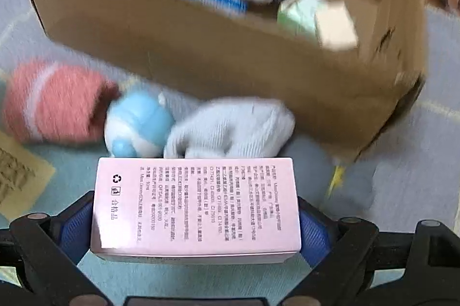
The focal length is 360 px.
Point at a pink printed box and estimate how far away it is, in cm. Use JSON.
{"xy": [196, 203], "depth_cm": 11.6}
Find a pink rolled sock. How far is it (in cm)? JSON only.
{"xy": [58, 104], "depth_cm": 23.0}
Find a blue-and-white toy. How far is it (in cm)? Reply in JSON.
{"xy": [138, 126], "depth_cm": 22.1}
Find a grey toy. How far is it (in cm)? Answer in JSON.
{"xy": [311, 167], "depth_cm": 20.7}
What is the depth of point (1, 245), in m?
0.078
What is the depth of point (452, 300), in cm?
4.9
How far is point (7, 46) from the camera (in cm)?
31.3
